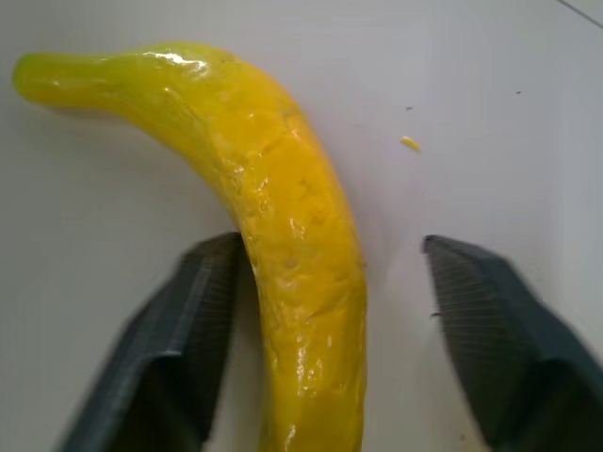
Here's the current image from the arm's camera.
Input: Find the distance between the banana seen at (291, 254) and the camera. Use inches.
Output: About 2.9 inches.
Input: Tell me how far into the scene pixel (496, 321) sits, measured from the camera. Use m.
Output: About 0.067 metres.
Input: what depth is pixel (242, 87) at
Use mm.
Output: About 83 millimetres.
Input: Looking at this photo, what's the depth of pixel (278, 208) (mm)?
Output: About 75 millimetres.
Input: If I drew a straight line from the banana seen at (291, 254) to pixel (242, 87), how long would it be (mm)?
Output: About 39 millimetres.
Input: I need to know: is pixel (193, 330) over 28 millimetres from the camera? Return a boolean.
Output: True
